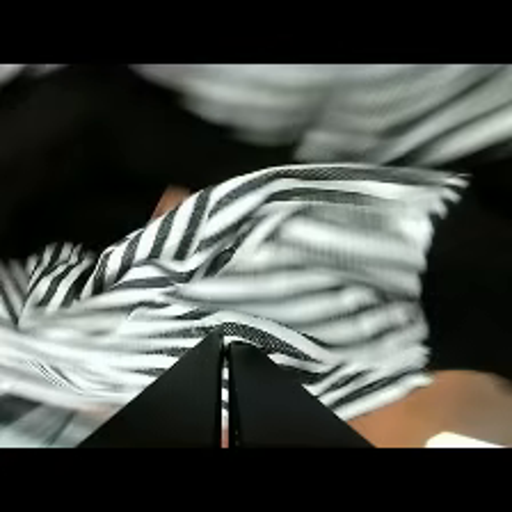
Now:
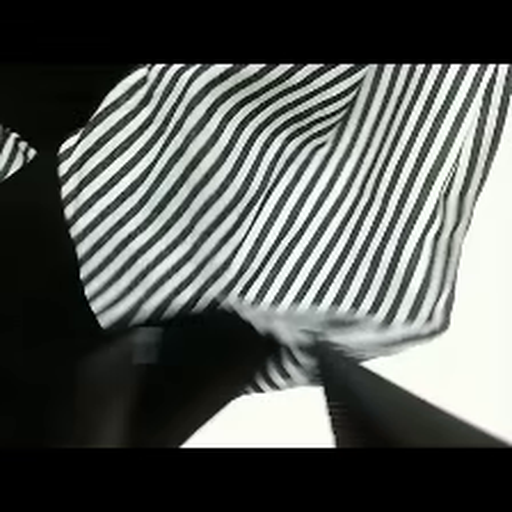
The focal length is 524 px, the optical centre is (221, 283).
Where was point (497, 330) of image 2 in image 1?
out of view
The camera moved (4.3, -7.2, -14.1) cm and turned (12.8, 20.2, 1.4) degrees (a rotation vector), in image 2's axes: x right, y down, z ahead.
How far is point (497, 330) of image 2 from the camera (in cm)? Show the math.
Match in image 1: out of view, so can't triangulate
Estimated depth ~ 31.7 cm
